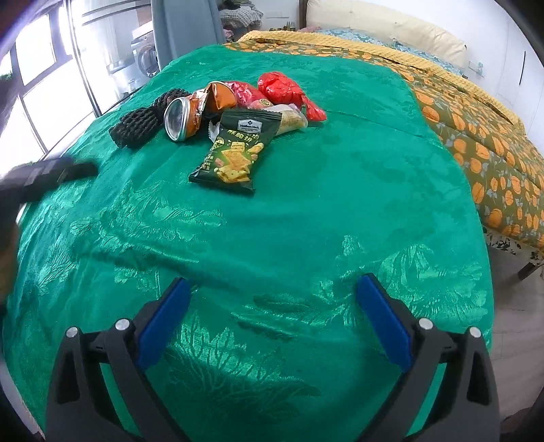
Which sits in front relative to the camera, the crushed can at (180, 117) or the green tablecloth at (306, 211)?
The green tablecloth
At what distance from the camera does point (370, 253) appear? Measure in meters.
0.117 m
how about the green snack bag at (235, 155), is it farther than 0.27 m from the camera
No
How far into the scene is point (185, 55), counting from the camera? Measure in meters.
0.441 m
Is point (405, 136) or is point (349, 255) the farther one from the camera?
Point (405, 136)
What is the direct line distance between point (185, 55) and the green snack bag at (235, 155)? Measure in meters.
0.597 m
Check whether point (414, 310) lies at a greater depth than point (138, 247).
No
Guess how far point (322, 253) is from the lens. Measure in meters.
0.119 m
